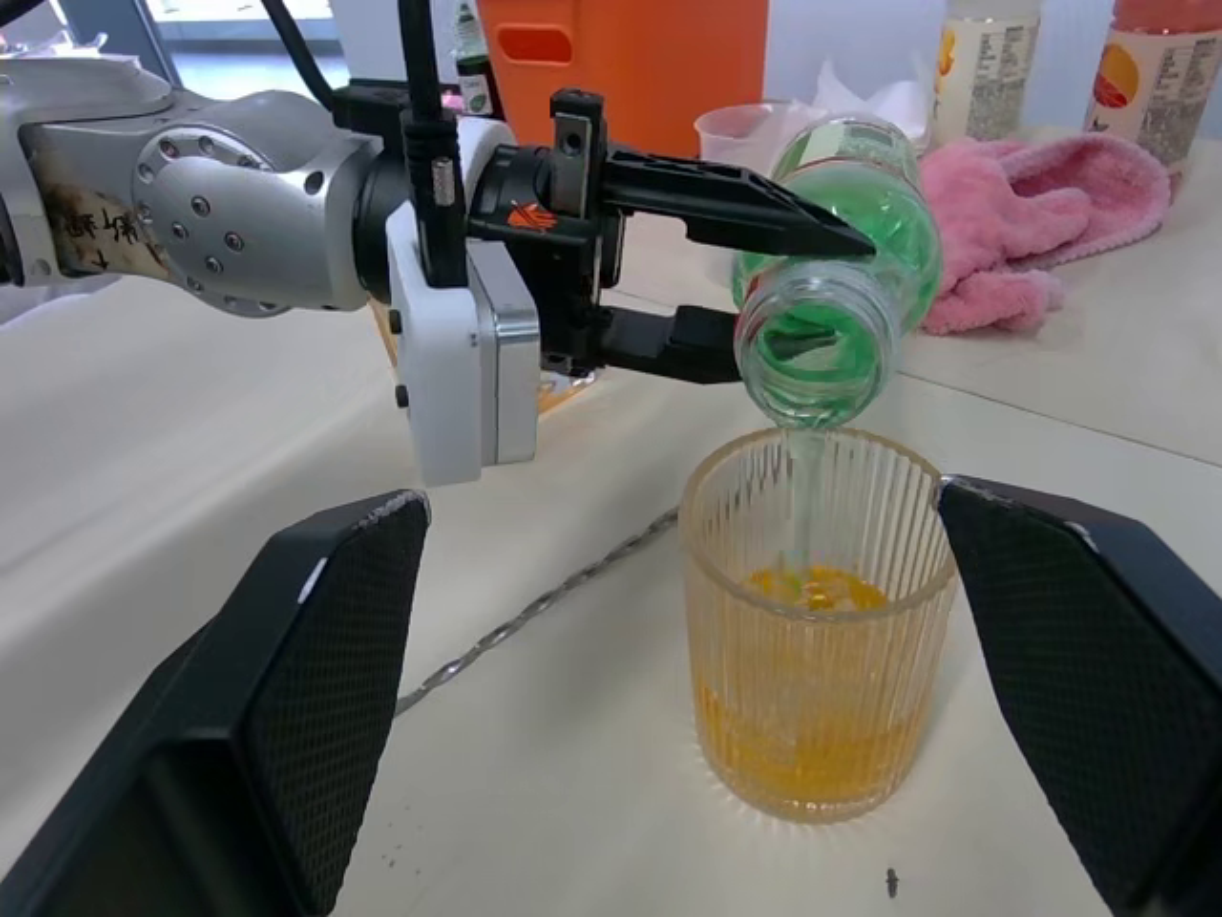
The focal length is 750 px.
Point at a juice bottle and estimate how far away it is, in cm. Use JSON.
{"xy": [1159, 62], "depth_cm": 42.4}
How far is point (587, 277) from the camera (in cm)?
19.7
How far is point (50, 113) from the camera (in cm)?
20.3
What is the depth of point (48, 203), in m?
0.213
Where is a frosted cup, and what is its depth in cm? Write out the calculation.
Pixel: (812, 698)
Edges: (689, 633), (947, 615)
Size in pixels = sqrt((947 - 689)^2 + (633 - 615)^2) = 259 px
Actual size: about 6.3 cm
Distance from the camera = focal length * actual size / size in pixels = 750 * 6.3 / 259 = 18.2 cm
